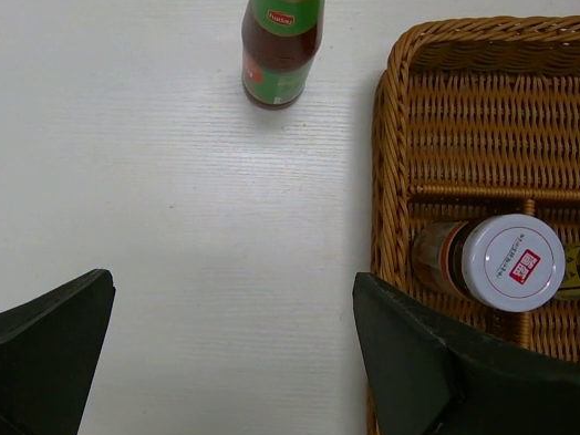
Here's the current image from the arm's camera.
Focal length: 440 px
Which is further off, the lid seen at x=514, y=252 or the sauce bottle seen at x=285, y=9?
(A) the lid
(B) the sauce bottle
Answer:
(A) the lid
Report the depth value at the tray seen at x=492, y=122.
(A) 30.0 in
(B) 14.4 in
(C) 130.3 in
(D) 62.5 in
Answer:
(B) 14.4 in
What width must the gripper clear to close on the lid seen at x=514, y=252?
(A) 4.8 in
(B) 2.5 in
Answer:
(B) 2.5 in
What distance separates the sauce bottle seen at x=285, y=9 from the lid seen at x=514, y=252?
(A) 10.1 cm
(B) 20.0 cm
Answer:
(B) 20.0 cm
